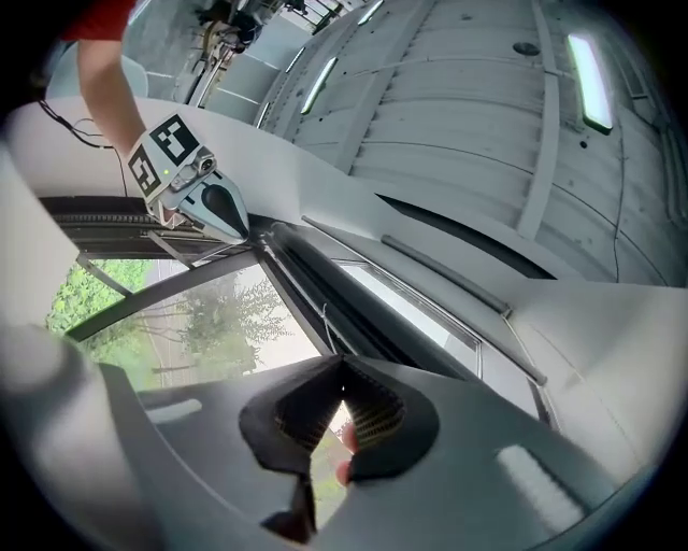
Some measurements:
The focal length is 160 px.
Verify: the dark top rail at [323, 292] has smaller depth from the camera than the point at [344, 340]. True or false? false
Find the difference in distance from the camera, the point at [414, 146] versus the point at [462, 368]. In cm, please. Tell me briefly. About 96.5 cm further away.
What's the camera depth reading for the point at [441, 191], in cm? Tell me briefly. 101.4 cm, roughly.
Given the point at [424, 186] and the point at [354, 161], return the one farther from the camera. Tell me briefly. The point at [354, 161], by depth.
